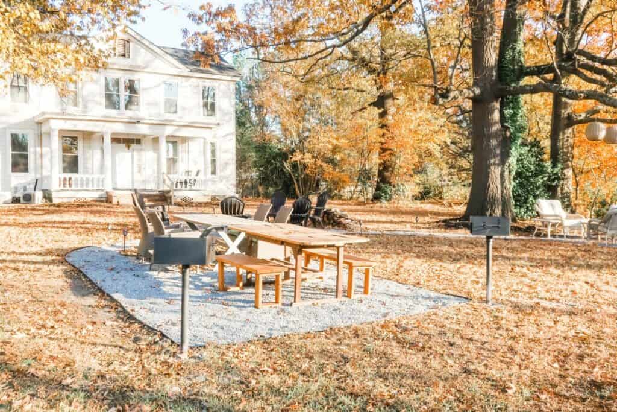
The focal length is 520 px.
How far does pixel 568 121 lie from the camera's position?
20.0 metres

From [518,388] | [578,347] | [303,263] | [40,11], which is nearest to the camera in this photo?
[518,388]

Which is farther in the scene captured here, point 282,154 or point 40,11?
point 282,154

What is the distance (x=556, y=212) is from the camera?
15.5 m

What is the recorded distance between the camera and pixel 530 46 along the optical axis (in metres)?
21.4

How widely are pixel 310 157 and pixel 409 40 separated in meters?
7.30

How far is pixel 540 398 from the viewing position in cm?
412

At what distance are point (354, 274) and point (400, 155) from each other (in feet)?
65.1

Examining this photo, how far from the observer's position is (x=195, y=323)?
19.3ft

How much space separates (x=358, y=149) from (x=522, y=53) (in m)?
12.7

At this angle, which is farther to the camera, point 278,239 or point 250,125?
point 250,125

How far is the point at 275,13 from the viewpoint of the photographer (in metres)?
13.9

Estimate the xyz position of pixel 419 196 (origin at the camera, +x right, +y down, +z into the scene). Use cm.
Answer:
(675, -59, 3203)

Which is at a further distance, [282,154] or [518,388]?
[282,154]

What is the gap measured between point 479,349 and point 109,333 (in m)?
3.81

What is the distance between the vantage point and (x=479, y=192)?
1619 centimetres

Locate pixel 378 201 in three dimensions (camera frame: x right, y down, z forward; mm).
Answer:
(3799, -261, 28406)

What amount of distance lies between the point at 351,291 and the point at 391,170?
21.8 meters

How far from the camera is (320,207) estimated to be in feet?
45.8

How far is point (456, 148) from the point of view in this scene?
2955cm

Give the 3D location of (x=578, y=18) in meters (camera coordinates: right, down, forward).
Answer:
(7.11, -4.94, 13.84)

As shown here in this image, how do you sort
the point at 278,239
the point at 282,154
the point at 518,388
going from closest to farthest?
the point at 518,388, the point at 278,239, the point at 282,154

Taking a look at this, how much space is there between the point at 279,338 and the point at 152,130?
21507 millimetres
